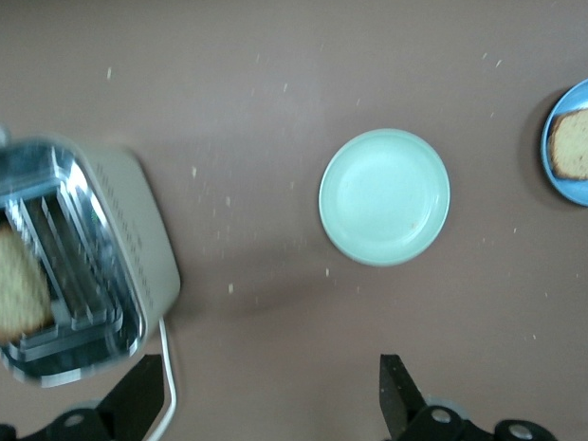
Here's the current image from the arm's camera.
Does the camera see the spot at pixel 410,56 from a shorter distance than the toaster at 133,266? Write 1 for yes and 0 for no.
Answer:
0
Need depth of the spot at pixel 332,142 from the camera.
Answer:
54.9 cm.
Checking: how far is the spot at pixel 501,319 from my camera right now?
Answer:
60.4 cm.
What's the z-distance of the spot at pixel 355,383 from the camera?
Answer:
60.2 cm.
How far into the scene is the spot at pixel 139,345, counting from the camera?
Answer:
39.3 cm.
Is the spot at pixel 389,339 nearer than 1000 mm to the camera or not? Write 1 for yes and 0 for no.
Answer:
1
